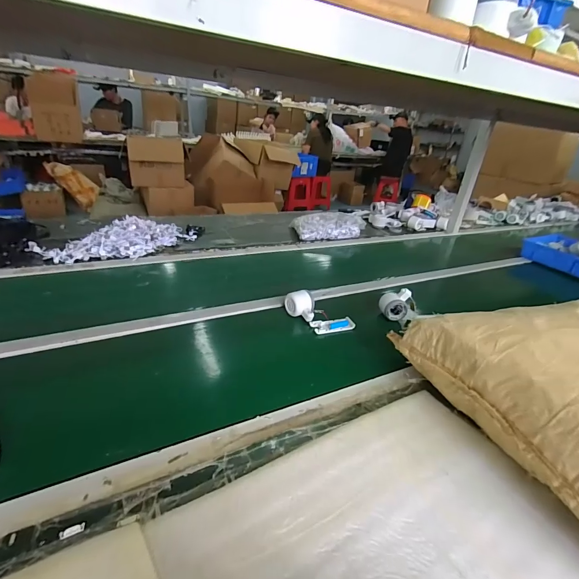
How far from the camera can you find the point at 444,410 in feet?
1.943

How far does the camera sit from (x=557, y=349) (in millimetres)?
467

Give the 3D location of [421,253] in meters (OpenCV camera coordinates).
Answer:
(0.631, -0.172, 1.613)

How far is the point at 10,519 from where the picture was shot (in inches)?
14.79

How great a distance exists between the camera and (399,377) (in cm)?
65.3

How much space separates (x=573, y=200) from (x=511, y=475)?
247.4cm

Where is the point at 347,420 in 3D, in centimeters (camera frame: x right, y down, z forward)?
(9.4, 21.1, 54.3)

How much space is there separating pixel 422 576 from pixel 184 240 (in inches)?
41.56

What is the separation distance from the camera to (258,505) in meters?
0.414

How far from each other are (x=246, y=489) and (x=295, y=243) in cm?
93.6

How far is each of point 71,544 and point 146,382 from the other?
1.380ft

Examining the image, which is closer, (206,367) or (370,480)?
(370,480)

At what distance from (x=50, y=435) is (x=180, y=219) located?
0.893 metres

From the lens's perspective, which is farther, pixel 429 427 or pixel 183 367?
pixel 183 367

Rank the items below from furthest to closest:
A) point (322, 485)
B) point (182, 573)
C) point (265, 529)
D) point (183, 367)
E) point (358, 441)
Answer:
point (183, 367)
point (358, 441)
point (322, 485)
point (265, 529)
point (182, 573)

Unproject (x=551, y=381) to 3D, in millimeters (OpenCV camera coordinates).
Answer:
(343, 120, 440)

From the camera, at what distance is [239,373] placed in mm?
845

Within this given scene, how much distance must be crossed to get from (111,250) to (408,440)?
0.912 metres

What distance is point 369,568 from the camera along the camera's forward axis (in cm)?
37.3

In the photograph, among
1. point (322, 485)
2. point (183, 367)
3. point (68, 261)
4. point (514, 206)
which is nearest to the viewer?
point (322, 485)

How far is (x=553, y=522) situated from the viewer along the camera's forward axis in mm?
432

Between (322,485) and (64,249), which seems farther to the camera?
(64,249)

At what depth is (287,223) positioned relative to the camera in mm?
1467
